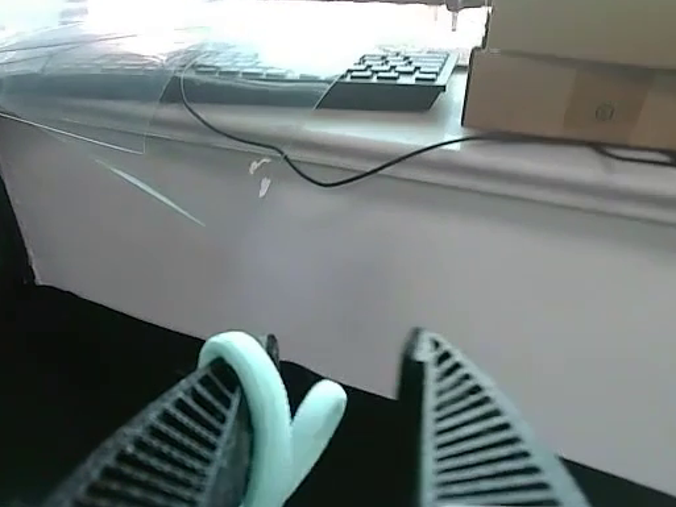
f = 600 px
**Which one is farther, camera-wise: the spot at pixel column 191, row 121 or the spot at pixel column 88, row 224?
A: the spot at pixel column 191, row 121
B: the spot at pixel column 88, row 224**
B

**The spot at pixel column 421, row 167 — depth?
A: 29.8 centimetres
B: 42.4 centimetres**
B

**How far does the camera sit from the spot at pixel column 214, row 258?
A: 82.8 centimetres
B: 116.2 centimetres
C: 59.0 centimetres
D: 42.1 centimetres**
C

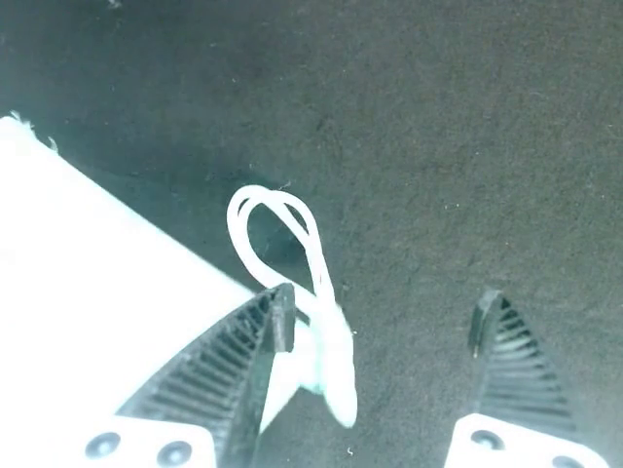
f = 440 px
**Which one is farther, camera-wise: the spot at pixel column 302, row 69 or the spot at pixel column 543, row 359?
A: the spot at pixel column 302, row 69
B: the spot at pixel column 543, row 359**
A

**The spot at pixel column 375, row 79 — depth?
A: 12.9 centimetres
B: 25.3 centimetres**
B

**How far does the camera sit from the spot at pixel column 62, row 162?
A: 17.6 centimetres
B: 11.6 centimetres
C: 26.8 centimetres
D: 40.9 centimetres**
C

